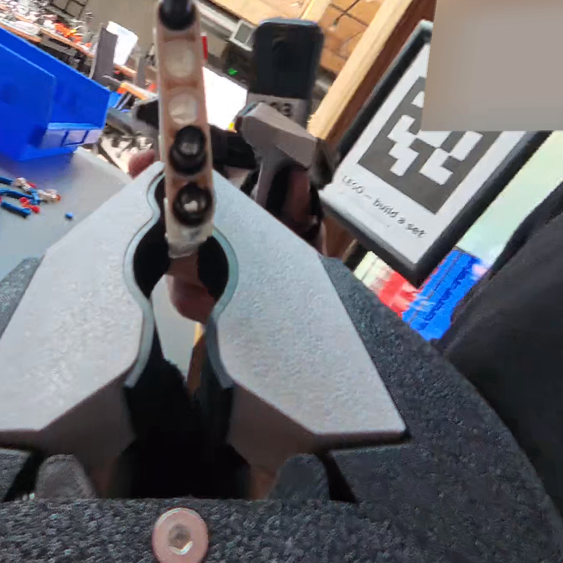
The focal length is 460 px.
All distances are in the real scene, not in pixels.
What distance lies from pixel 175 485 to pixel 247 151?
0.558 ft

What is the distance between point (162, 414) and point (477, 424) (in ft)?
0.639

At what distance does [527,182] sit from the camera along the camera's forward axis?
307.0 cm

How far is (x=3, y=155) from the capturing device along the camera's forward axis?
0.428m

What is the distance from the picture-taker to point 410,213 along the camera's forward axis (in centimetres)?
68.1

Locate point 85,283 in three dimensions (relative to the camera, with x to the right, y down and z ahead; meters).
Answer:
(-0.038, 0.000, 0.085)

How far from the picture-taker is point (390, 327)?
0.288ft

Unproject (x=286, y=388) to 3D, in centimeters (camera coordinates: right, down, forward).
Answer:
(0.0, 1.6, 7.5)

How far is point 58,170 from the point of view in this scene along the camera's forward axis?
0.493m

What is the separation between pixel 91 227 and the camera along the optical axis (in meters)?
0.097

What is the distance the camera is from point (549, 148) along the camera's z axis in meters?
2.965

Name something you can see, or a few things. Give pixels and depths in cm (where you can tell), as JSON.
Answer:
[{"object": "framed marker card", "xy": [418, 144]}, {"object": "slim pale beam", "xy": [181, 85], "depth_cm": 6.9}]

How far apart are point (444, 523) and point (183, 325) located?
308 millimetres

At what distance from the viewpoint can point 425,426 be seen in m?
0.074
